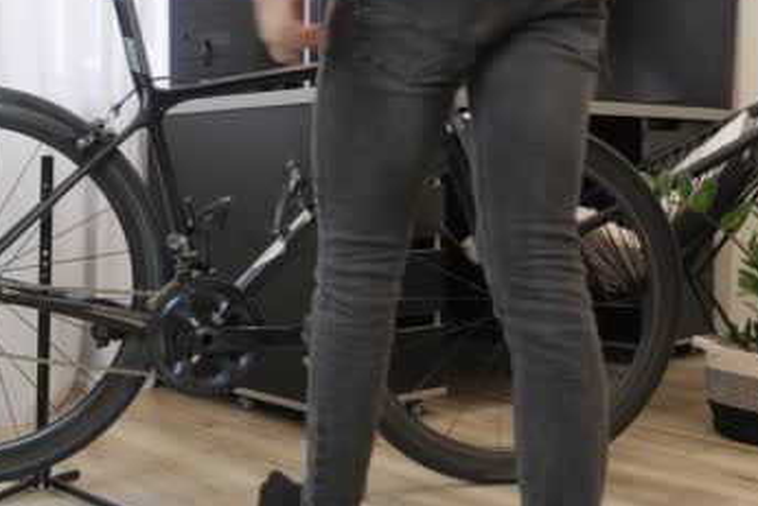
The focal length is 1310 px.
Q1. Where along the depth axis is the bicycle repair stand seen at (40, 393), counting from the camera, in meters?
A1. 2.203 meters

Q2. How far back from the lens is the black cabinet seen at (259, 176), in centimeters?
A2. 264.3 centimeters

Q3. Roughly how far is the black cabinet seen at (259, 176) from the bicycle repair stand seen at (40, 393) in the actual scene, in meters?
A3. 0.689 meters

